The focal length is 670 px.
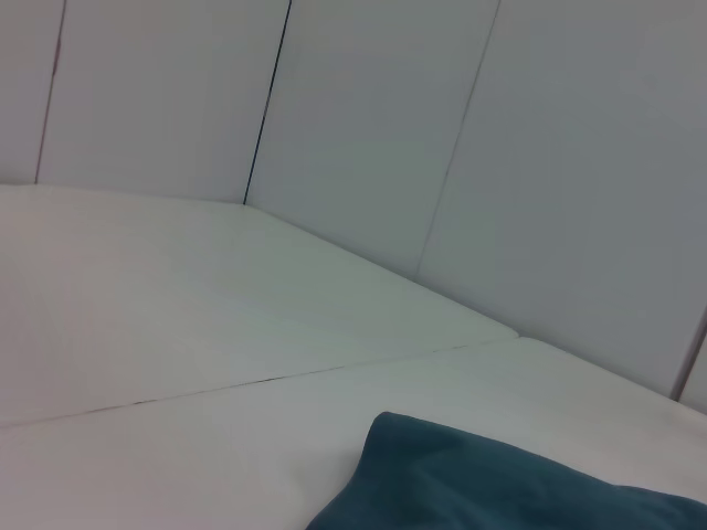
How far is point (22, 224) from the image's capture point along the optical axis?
0.739m

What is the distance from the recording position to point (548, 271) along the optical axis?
88.6cm

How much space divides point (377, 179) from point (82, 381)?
675 millimetres

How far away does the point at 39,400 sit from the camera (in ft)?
1.349

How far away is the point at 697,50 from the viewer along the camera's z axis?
76.9 centimetres

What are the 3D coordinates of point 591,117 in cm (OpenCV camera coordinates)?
(30.4, -19.0, 84.5)

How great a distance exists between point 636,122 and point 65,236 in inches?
26.41

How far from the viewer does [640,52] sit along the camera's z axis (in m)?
0.808

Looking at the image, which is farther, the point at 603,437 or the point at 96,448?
the point at 603,437

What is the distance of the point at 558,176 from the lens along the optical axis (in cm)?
87.3

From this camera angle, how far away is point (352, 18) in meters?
1.066

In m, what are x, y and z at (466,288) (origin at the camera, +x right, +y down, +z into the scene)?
(0.171, 0.027, 0.961)

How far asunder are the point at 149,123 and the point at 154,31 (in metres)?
0.131

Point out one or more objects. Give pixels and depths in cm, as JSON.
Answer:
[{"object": "panelled wall", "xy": [442, 133], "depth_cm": 97.7}]

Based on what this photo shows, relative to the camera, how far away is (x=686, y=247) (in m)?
0.782

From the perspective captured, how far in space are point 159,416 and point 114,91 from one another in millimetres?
666

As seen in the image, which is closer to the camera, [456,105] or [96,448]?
[96,448]
